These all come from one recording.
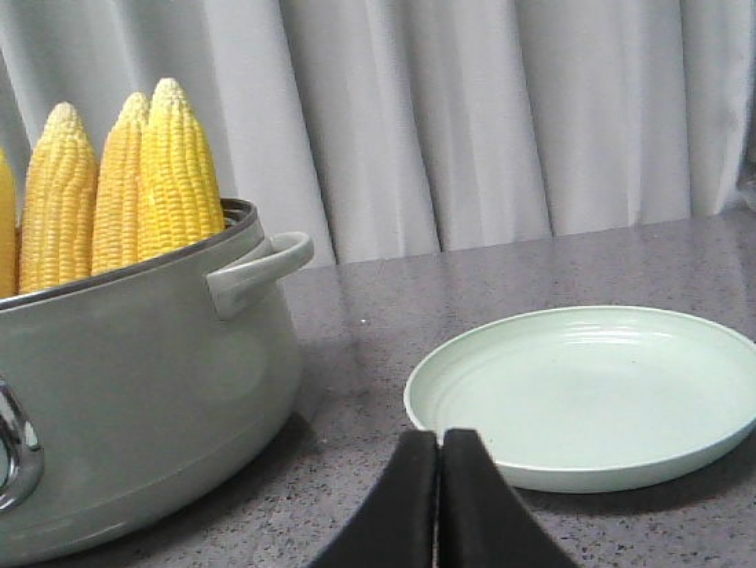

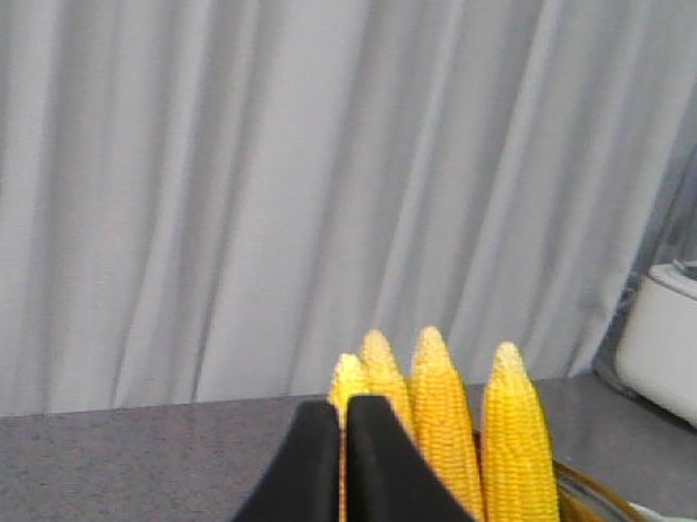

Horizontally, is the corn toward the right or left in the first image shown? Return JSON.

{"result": "left"}

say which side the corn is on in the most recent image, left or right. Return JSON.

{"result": "right"}

